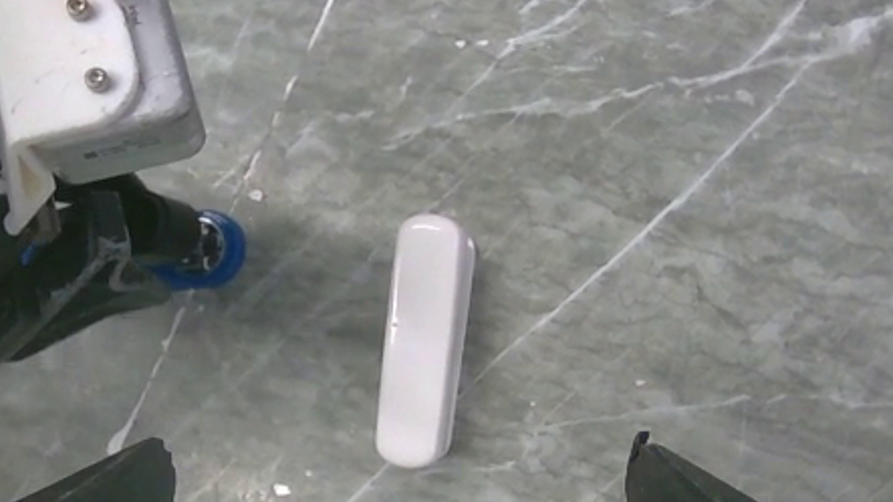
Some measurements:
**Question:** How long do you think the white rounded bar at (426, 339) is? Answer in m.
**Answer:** 0.103 metres

